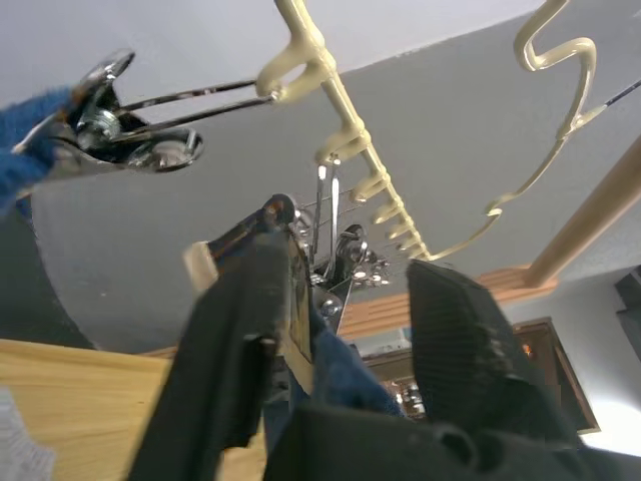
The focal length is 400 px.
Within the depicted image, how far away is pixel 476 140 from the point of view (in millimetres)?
770

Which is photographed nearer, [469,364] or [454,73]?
[469,364]

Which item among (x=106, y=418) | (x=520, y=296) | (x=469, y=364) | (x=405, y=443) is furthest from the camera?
(x=520, y=296)

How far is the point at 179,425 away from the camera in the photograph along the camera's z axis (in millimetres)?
54

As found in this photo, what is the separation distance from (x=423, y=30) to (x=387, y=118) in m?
0.16

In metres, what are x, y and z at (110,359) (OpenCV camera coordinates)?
(-0.183, 0.104, 0.342)

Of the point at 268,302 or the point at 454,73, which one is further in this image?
the point at 454,73

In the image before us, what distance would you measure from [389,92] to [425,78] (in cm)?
6.9

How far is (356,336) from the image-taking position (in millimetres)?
567

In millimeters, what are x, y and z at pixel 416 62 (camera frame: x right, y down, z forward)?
(171, -316, 703)

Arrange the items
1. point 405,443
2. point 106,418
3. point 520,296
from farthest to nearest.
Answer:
1. point 520,296
2. point 106,418
3. point 405,443

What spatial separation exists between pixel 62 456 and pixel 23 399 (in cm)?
4.7

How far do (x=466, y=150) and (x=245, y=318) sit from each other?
0.79m

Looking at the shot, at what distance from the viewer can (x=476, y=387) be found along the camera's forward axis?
6.5 cm

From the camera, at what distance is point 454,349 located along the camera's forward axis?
7.6cm

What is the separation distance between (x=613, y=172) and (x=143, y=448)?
0.44m

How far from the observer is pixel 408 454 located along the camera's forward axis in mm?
49

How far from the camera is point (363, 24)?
0.65 metres

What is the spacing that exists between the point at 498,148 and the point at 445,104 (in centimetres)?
14.6

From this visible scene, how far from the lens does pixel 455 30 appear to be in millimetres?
671

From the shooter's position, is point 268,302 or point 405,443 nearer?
point 405,443

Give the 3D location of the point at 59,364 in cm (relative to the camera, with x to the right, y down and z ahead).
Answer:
(-19.8, 9.5, 29.7)

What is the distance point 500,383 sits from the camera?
6.4 centimetres
